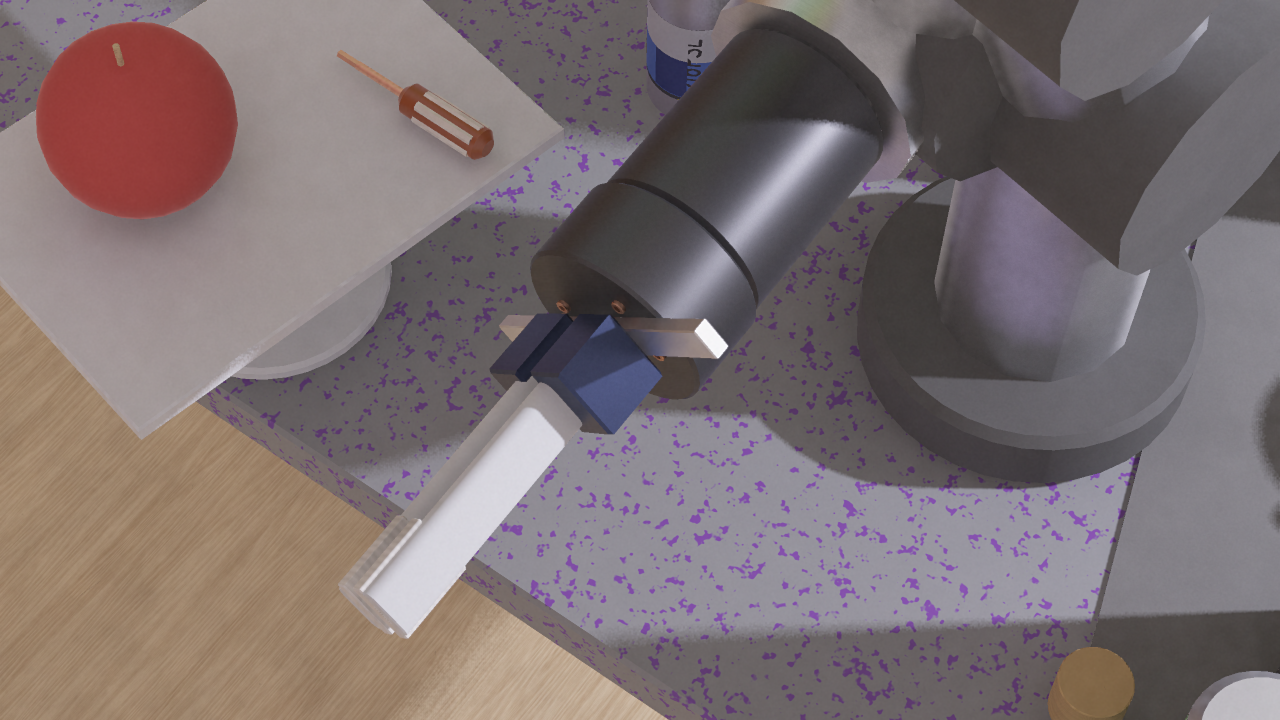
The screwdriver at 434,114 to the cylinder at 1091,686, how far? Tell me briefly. Estimated: 33.4 centimetres.
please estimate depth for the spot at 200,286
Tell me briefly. About 89.4 centimetres from the camera.
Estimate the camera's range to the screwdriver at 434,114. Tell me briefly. The camera is 92.0 centimetres from the screwdriver at 434,114.
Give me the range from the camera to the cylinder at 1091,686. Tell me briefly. 87.7 centimetres from the camera.
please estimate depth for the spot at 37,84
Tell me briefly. Approximately 105.4 centimetres.
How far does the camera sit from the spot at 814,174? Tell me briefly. Approximately 75.6 centimetres.
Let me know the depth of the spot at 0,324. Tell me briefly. Somewhere near 203.2 centimetres.
